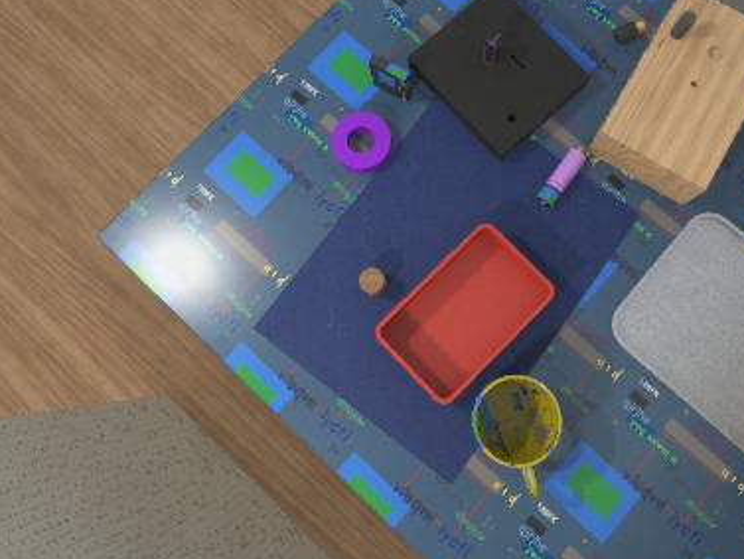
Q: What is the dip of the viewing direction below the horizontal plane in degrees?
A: 82
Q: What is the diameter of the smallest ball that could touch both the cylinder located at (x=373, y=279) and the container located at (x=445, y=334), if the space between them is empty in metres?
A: 0.026
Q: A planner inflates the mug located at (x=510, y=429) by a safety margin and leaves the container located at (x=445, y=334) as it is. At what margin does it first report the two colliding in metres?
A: 0.014
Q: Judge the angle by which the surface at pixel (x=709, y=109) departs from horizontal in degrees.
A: 0
